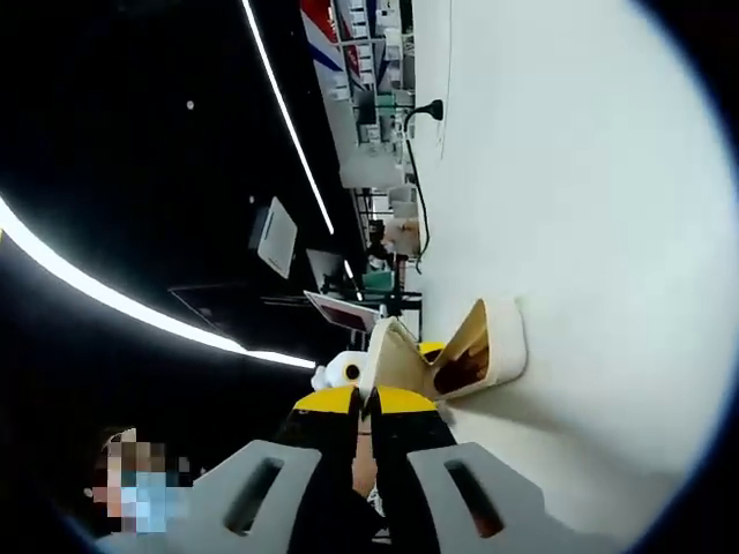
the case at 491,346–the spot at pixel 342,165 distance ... 6.23 m
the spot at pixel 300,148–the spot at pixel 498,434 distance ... 4.53 m
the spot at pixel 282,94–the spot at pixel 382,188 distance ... 3.59 m
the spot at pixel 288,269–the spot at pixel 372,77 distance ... 3.93 m
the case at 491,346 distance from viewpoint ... 0.11 m
